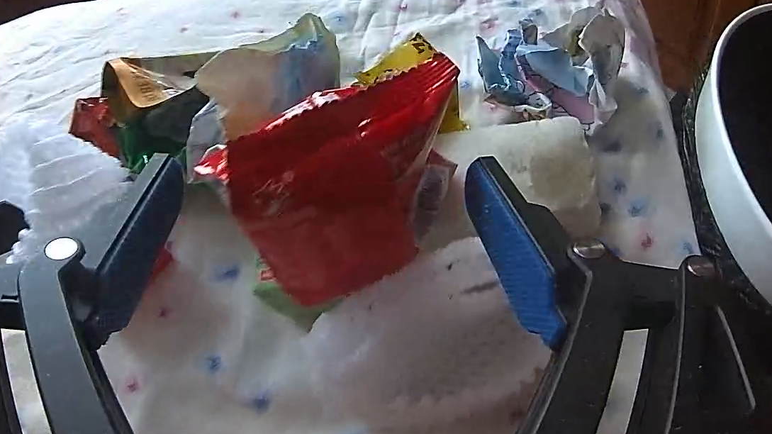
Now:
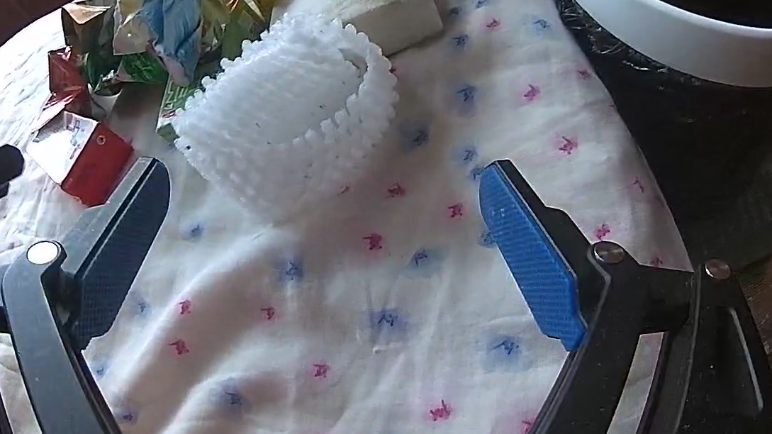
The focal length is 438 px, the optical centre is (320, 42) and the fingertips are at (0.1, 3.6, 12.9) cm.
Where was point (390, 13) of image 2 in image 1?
[561, 217]
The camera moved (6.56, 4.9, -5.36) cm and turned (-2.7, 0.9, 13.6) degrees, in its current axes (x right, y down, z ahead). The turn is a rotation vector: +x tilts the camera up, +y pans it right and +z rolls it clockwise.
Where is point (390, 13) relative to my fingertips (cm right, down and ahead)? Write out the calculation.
Same point in image 1: (561, 217)
Lens distortion: too large to triangulate
Depth ≈ 19.0 cm
Right of the camera = (x − centre x) × depth / focal length = (390 − 320) × 19.0 / 438 = 3.0 cm
Down from the camera = (y − centre y) × depth / focal length = (13 − 42) × 19.0 / 438 = -1.3 cm
Offset = (right, down, depth) − fingertips = (3.0, -1.3, 19.0) − (0.1, 3.6, 12.9) = (2.9, -4.9, 6.1) cm
Between the fingers? no
